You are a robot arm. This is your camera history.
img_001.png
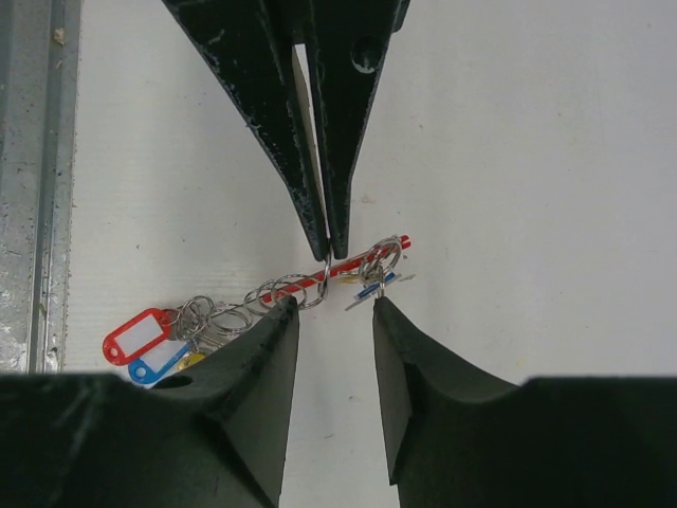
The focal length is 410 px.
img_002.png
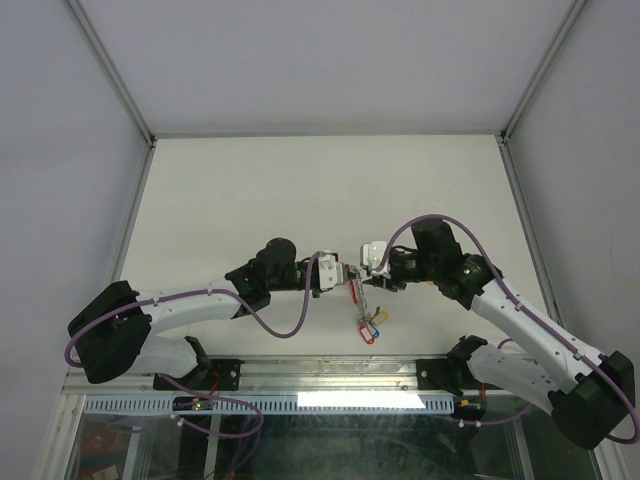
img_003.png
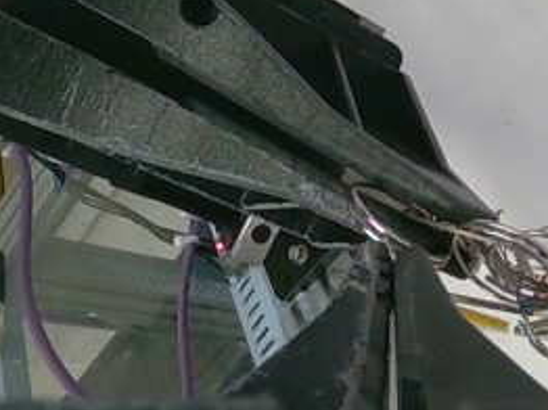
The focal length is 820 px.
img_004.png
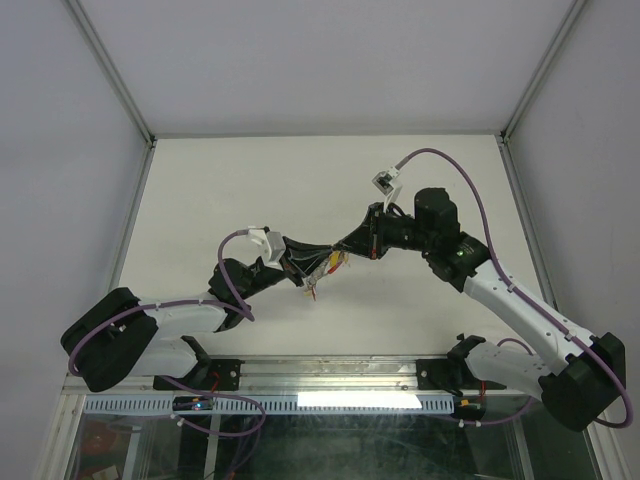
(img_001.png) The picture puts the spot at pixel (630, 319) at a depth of 372 mm.
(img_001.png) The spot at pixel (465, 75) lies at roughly 358 mm from the camera.
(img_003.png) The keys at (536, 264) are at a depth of 155 mm.
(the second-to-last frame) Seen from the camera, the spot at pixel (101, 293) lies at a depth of 1006 mm.
